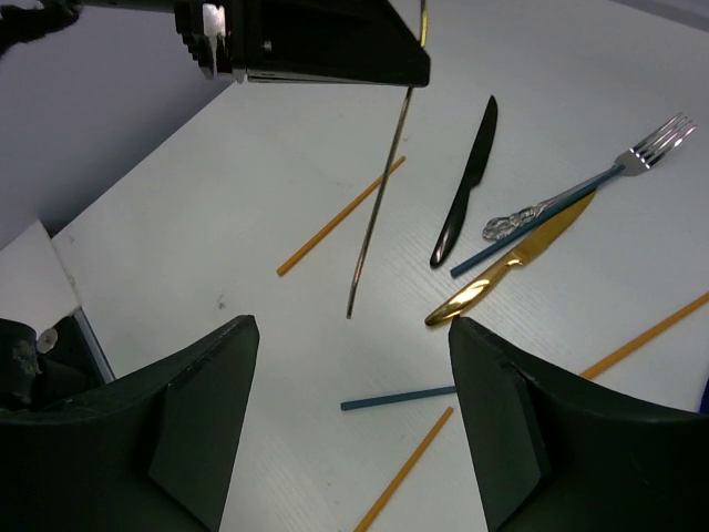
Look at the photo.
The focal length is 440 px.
Reading the photo row by row from the bottom, which of the gold knife at x=510, y=266 or the silver fork at x=634, y=163 would you reach first? the gold knife
Once the picture is given a quarter turn to the right, is the silver fork at x=634, y=163 positioned higher or lower than the orange chopstick at x=400, y=478? lower
Trimming the image from the bottom edge upward, which of the gold knife at x=510, y=266 or the silver fork at x=634, y=163 stays visible longer? the silver fork
For an arm entering from the left edge of the camera's view, which of the gold knife at x=510, y=266 or the blue chopstick at x=399, y=398 is first in line? the blue chopstick
When shrinking the frame from the left edge only, which survives the crop longest, the gold knife at x=510, y=266 or the orange chopstick at x=400, y=478? the gold knife
If a horizontal line sweeps up the photo from its bottom edge, which would it touch first, the blue chopstick at x=399, y=398 or the black knife at x=465, y=183? the blue chopstick
